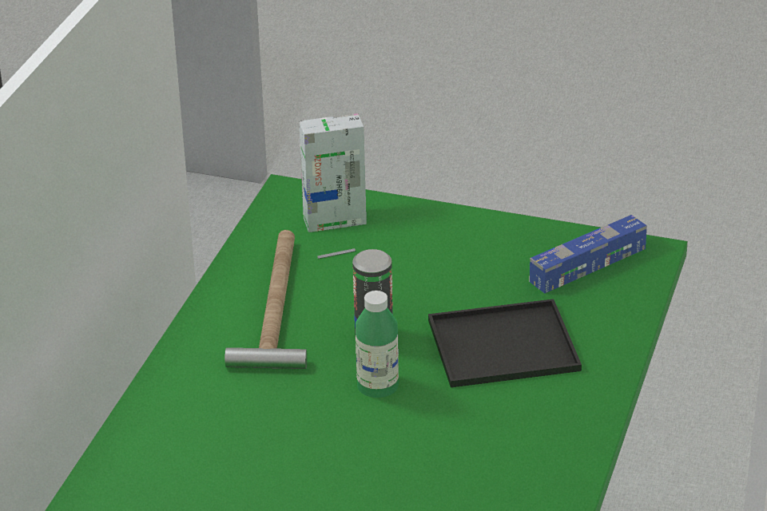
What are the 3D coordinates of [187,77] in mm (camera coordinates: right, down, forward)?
(-441, -402, 4508)

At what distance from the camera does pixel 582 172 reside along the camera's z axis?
15.198ft

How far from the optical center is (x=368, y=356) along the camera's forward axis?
2.649 meters

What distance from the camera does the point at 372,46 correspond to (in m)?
5.139

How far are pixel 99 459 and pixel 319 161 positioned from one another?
0.600m

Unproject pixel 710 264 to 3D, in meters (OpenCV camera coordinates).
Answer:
(0.706, 0.020, 4.324)

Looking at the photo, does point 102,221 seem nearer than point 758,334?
Yes

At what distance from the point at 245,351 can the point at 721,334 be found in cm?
164.5

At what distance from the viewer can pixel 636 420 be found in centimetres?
389.9

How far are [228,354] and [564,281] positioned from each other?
0.507m

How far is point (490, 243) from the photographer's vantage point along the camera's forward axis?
2.979m

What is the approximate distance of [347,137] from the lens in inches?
115.44

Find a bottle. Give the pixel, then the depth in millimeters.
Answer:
[376, 347], 2638 millimeters

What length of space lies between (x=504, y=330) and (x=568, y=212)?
1.729 m

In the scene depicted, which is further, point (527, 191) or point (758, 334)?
point (527, 191)

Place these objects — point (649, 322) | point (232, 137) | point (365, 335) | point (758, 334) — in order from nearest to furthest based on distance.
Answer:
point (365, 335), point (649, 322), point (758, 334), point (232, 137)

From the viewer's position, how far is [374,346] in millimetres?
2637

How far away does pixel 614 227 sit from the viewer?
9.622 feet
